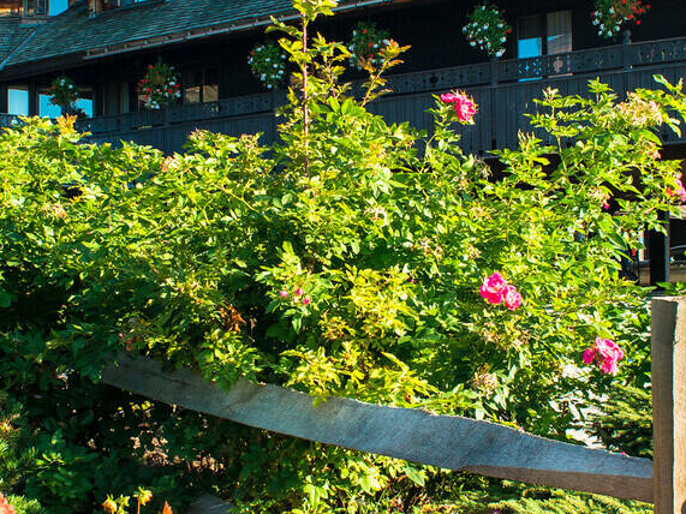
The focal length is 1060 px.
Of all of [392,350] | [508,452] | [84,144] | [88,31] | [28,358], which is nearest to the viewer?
[508,452]

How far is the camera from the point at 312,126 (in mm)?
5072

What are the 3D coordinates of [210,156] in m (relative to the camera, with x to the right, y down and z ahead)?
(-0.65, -0.50, 5.21)

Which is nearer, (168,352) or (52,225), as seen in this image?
(168,352)

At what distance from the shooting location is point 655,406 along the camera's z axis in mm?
2554

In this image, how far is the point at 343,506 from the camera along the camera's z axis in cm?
448

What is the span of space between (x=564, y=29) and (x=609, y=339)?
15282mm

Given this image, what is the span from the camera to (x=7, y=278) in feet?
18.9

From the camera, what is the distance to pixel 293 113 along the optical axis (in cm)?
532

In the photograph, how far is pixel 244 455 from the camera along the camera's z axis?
439 cm

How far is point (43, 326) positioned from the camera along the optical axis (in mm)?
5795

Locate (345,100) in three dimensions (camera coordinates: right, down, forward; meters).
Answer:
(0.01, -0.72, 4.85)

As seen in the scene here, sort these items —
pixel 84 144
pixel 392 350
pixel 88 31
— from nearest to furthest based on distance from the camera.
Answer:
pixel 392 350, pixel 84 144, pixel 88 31

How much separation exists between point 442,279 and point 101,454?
1.91 m

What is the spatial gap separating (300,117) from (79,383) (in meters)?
1.74

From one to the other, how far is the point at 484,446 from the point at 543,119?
274cm

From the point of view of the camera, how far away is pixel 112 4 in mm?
26045

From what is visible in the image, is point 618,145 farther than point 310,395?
Yes

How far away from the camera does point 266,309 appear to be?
14.5 feet

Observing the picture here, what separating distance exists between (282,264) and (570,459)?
4.97 feet

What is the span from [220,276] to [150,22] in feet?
65.6

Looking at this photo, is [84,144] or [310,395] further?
[84,144]

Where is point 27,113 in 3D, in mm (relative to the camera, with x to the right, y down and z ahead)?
(-8518, -3914, 28837)
